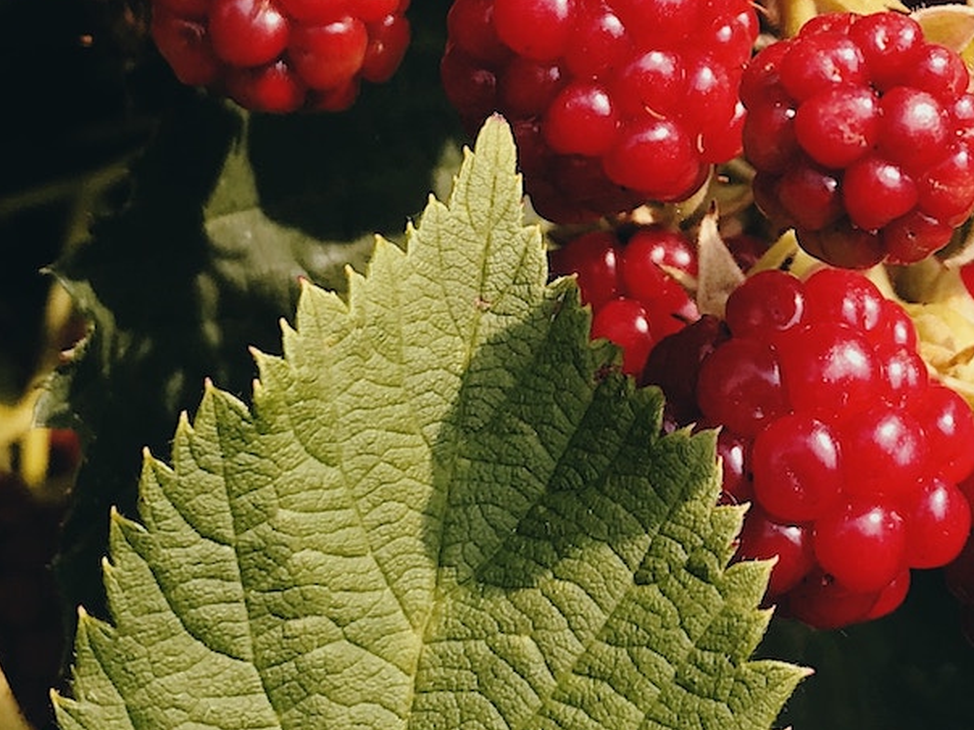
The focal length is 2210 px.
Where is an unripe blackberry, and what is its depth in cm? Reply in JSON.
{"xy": [865, 137], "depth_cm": 11.0}
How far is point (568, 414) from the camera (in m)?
0.118
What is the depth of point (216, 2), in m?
0.130
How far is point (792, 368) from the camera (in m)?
0.115
